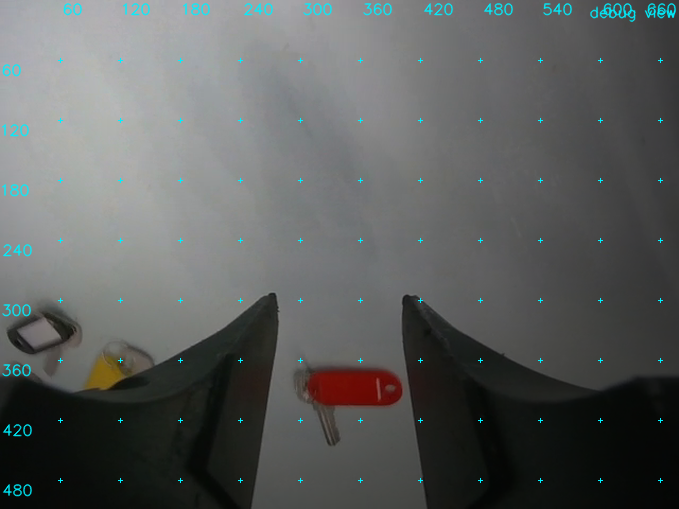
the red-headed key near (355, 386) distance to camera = 21 cm
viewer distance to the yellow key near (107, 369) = 24 cm
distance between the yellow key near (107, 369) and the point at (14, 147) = 13 cm
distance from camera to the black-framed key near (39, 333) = 23 cm
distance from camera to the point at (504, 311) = 18 cm
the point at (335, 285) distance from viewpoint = 19 cm
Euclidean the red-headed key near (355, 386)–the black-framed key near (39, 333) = 18 cm
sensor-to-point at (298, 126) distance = 16 cm
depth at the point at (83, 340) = 24 cm
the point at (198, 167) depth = 18 cm
